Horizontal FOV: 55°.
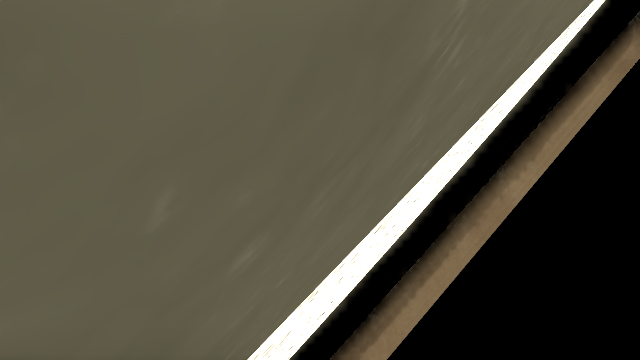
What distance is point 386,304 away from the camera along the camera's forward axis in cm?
224.7

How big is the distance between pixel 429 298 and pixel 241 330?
1.64 meters

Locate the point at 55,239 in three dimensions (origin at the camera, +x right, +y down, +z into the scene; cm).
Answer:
(-9.6, 2.2, 22.1)

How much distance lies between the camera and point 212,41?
211 millimetres

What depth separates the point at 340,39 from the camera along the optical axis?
308 millimetres

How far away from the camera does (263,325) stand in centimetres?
87.7

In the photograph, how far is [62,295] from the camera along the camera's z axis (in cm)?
26.0

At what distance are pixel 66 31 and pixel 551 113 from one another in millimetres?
2824

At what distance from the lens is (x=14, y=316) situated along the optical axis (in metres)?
0.24

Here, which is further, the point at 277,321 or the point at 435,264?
the point at 435,264

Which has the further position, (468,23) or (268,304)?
(268,304)

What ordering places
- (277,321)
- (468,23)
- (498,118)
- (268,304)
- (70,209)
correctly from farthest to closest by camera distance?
(498,118), (277,321), (268,304), (468,23), (70,209)

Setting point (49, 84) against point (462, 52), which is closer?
point (49, 84)

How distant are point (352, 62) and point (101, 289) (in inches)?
7.12

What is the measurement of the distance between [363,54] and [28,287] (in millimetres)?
216

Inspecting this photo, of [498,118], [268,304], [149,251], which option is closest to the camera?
[149,251]

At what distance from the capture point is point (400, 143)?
2.279 ft

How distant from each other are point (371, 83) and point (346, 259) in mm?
789

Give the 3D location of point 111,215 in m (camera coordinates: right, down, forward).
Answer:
(-0.083, 0.014, 0.243)

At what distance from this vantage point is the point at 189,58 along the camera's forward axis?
8.13 inches

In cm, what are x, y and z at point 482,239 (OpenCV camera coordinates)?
(64.4, 23.6, 241.7)

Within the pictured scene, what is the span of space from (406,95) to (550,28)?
2.413 feet

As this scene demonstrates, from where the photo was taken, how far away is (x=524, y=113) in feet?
0.10
